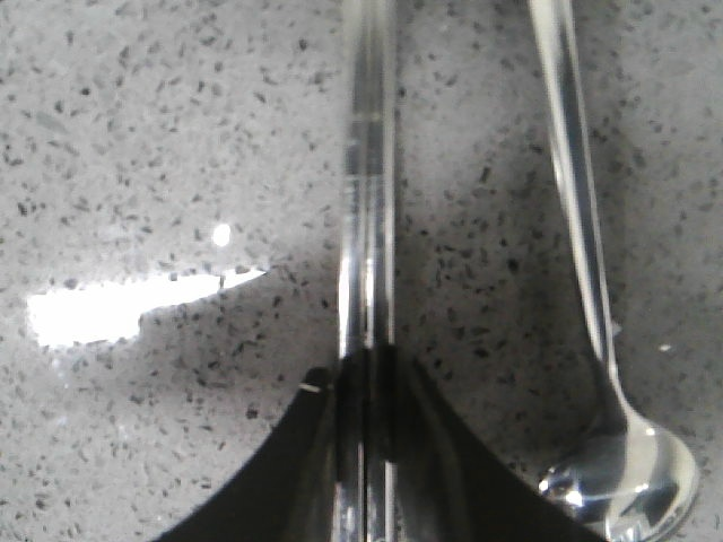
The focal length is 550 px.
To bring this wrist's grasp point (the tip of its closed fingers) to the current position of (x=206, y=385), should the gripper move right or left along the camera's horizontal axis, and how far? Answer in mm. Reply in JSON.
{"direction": "left", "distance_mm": 37}

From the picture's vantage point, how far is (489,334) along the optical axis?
0.400 ft

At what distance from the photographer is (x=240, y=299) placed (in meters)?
0.120

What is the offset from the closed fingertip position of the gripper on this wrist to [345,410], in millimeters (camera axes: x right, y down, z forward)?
(-6, 2, 6)

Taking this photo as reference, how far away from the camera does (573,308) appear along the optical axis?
0.121m

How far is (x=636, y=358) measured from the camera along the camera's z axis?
0.123 meters

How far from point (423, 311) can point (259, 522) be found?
6.4cm

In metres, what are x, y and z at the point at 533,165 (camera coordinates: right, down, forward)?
(0.036, -0.019, 0.115)

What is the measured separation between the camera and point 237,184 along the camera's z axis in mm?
115

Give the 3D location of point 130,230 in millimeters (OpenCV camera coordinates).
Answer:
(-48, -6, 117)

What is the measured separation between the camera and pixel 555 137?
113 mm

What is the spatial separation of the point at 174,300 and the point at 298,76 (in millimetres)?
54

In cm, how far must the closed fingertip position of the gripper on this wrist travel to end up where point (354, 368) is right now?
1.0

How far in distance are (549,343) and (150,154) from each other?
0.307ft

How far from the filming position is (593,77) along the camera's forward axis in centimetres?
11.1

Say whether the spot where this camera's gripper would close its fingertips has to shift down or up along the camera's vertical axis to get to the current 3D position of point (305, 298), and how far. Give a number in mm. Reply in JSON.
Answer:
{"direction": "up", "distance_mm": 23}

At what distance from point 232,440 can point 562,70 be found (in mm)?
106

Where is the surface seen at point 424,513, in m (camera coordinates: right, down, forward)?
(0.010, 0.038, 0.083)

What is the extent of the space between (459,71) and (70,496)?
0.417 feet

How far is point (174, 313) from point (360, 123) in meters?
0.057

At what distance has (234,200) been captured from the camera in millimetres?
116

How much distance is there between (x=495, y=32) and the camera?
11.0 cm
